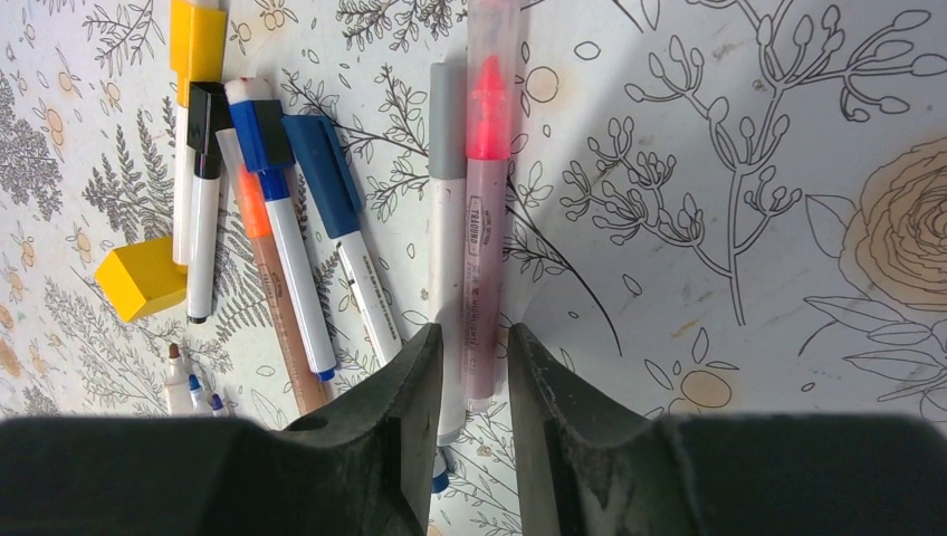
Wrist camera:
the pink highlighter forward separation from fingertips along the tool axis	16 mm
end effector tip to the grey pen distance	35 mm
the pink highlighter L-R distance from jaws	Right: 3 mm
